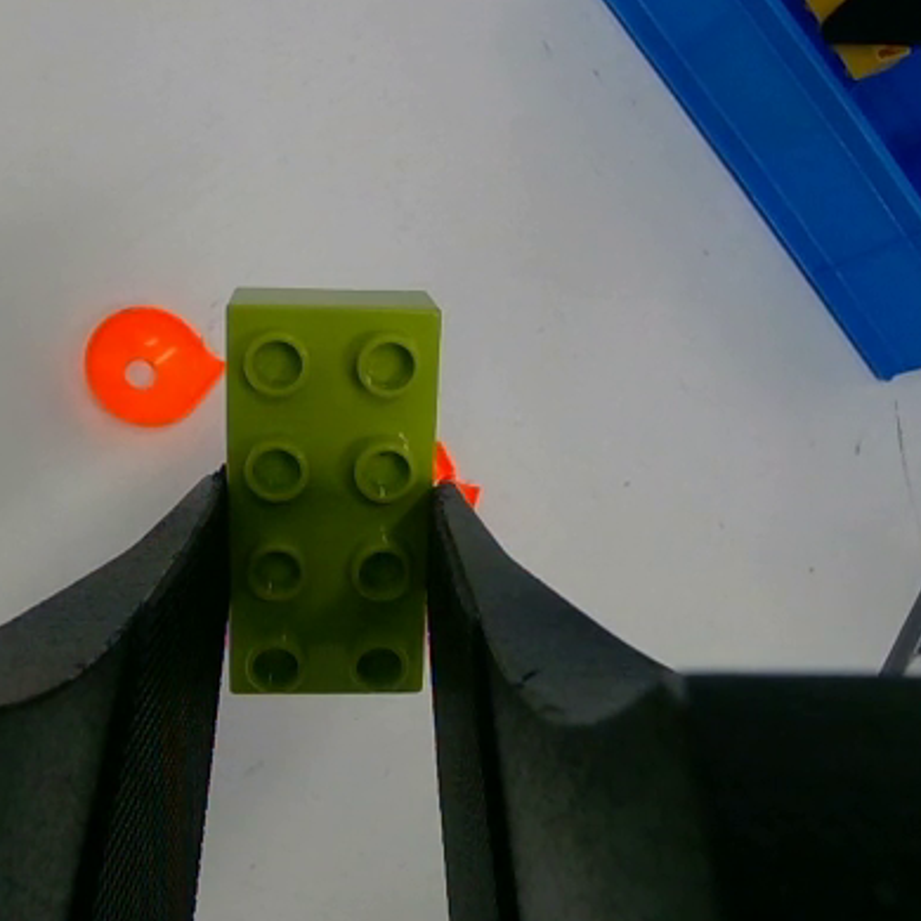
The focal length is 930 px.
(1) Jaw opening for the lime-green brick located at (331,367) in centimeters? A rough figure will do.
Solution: approx. 3cm
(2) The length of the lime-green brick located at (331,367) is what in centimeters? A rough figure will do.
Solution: approx. 6cm
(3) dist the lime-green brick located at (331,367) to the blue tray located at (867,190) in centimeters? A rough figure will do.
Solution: approx. 49cm
